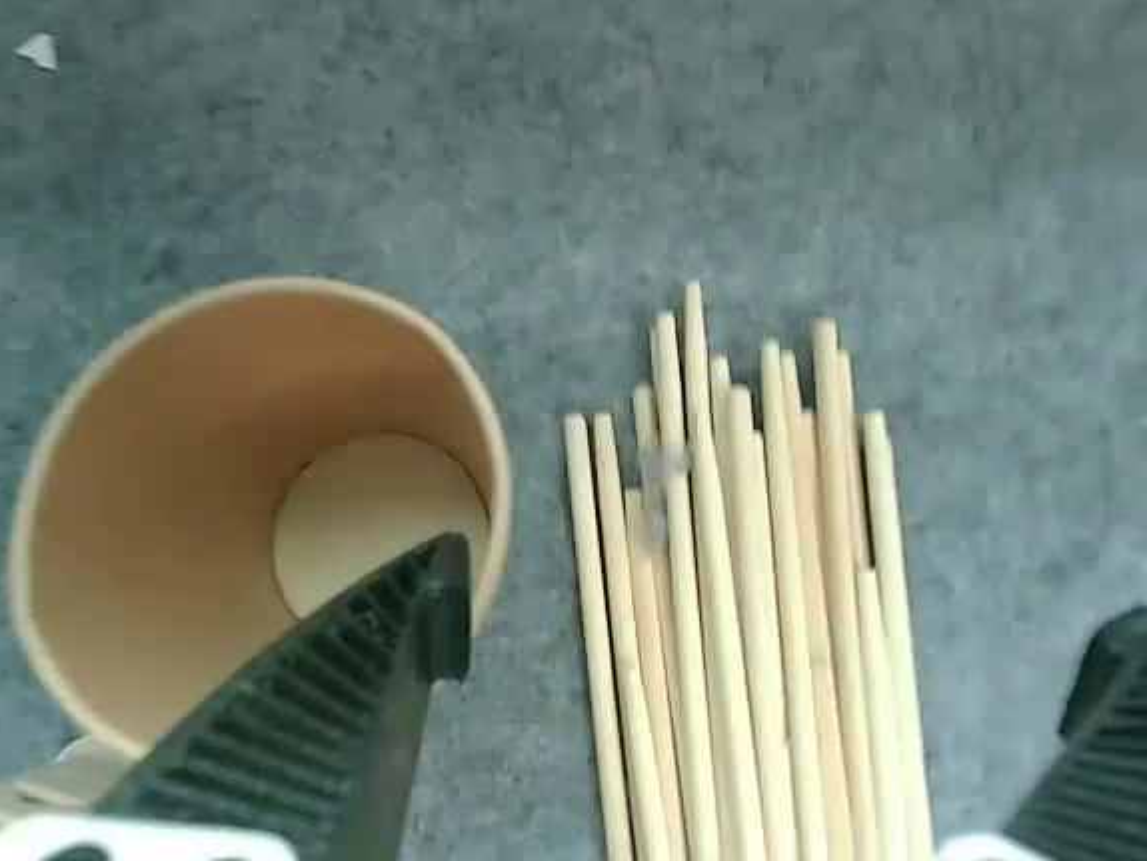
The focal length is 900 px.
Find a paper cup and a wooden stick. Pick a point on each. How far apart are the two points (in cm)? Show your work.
Paper cup: pixel (274, 436), depth ≈ 19.9 cm
Wooden stick: pixel (576, 426), depth ≈ 22.1 cm
Offset across the image ≈ 6.8 cm
Depth offset = 22.1 − 19.9 = 2.2 cm
Distance = √(offset across the image² + depth offset²) = √(6.8² + 2.2²) = 7.1 cm
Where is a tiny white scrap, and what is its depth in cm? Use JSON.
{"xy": [38, 50], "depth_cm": 25.9}
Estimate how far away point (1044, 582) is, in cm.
21.0
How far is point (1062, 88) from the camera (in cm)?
23.7
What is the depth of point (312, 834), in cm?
7.9
